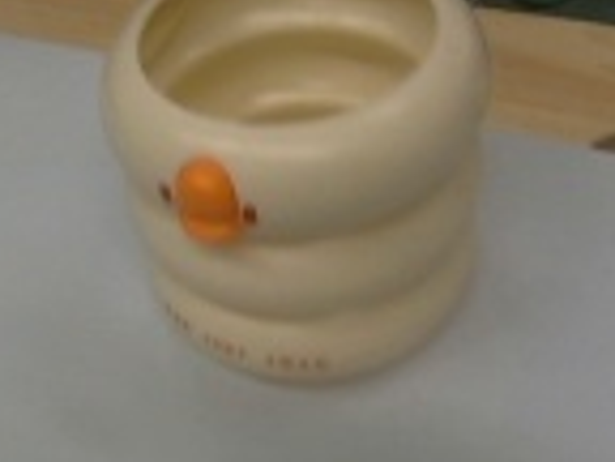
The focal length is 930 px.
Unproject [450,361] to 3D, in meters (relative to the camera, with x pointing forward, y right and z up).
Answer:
(0.291, 0.042, -0.039)

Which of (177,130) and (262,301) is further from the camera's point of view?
(262,301)

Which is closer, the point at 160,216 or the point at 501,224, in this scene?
the point at 160,216

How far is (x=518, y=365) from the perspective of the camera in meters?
0.288

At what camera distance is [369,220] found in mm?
234

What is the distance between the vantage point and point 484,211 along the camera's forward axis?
330mm

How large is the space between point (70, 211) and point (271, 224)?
14.3 centimetres

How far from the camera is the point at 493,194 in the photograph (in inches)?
13.19

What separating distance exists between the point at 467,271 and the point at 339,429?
6.2cm

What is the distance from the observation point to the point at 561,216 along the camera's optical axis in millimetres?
326

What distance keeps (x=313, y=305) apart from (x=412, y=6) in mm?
84

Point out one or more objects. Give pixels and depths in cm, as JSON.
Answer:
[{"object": "cup", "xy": [301, 156], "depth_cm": 21.8}]

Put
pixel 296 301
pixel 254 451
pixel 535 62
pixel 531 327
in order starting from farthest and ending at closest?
pixel 535 62 → pixel 531 327 → pixel 254 451 → pixel 296 301

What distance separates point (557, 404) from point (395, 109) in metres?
0.108

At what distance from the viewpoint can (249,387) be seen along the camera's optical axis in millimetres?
288

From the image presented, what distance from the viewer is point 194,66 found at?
26.9cm

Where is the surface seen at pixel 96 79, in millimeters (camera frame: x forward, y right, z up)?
(395, -92, 66)

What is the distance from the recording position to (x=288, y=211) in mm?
223
